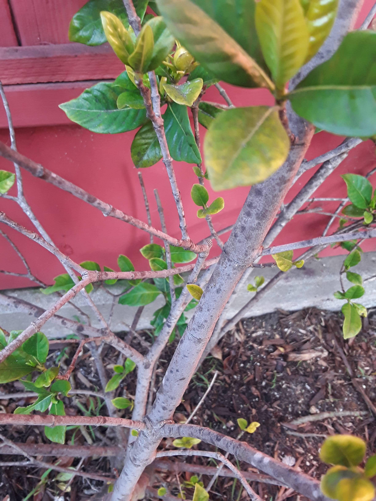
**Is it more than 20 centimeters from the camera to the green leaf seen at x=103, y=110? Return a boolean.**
true

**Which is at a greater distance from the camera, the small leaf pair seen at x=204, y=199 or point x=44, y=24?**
point x=44, y=24

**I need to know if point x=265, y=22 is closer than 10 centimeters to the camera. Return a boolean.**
false

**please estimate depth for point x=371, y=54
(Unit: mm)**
171

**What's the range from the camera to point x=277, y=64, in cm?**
17.4

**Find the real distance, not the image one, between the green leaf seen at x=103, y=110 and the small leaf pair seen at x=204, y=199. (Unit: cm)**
13.3

